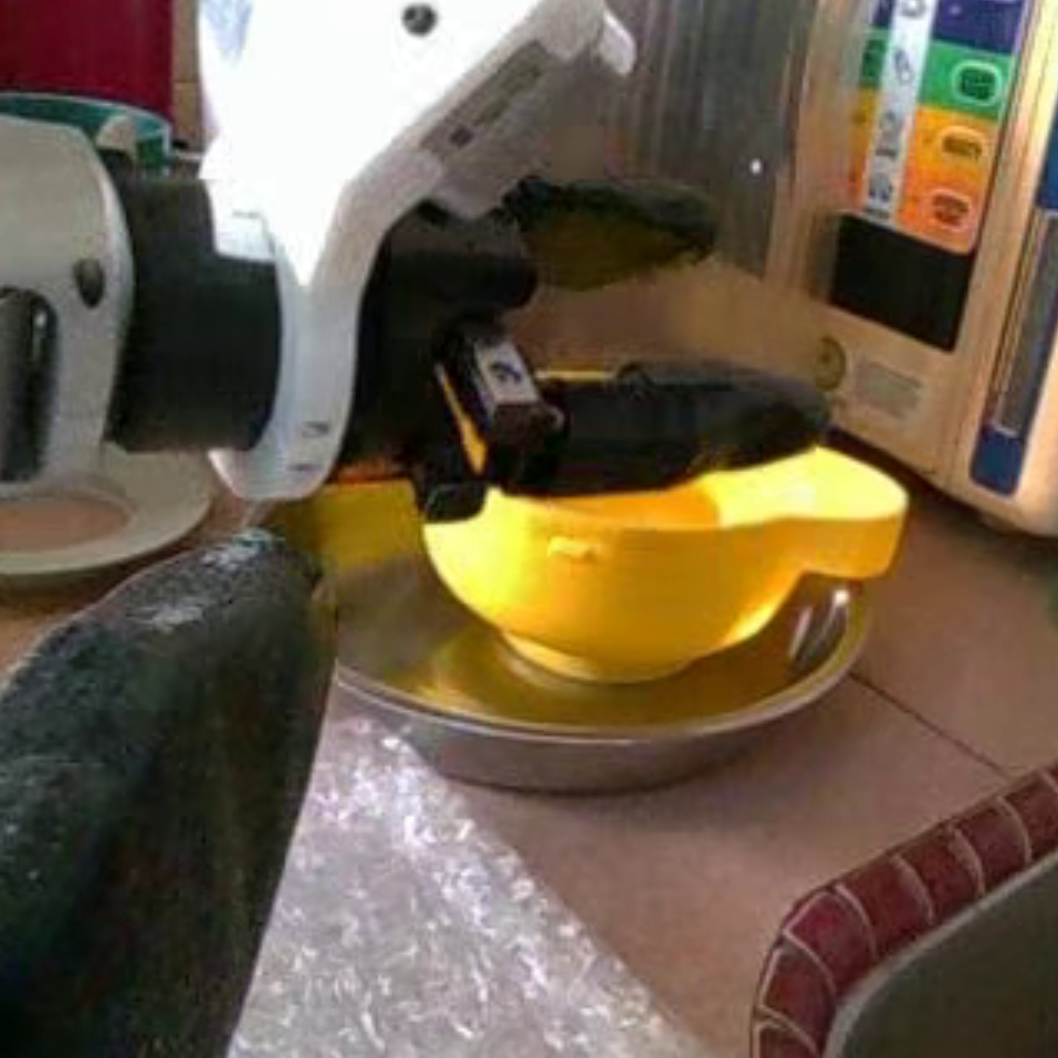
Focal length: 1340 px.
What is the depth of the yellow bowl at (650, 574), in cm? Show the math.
Actual size ≈ 11.1 cm
Opposite edges: (455, 599), (899, 543)
Apparent size = √((899 − 455)² + (599 − 543)²) = 448 px
Distance from the camera = focal length × actual size ÷ apparent size = 1340 × 11.1 ÷ 448 = 33.2 cm
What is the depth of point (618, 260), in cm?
30.7
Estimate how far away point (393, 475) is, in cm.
25.9
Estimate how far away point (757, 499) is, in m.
0.325
